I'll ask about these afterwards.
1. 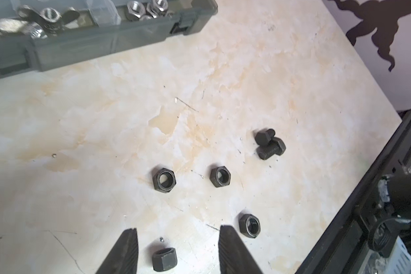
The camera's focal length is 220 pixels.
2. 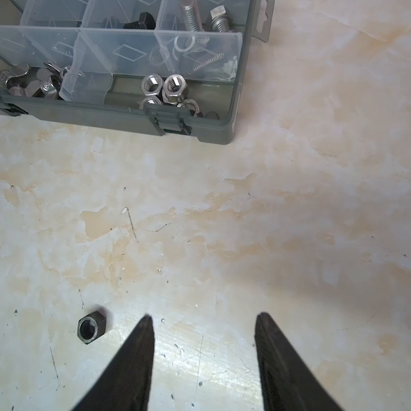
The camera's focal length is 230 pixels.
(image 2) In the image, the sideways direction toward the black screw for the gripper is left.
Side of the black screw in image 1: right.
